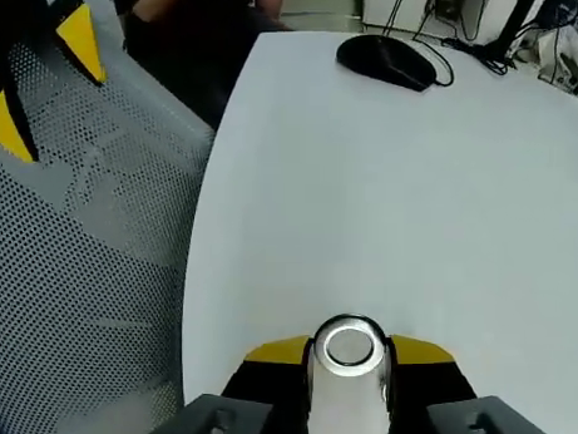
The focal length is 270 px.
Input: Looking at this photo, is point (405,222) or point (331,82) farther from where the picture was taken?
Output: Point (331,82).
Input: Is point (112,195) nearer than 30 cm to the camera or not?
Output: Yes.
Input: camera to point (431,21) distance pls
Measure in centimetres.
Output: 148.8 cm.
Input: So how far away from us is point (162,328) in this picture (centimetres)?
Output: 20.5 cm.
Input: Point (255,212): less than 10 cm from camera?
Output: No.
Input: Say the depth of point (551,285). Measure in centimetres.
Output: 15.1 cm.
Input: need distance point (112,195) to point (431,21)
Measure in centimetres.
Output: 239.4 cm.
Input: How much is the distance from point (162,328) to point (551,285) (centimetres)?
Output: 36.6 cm.
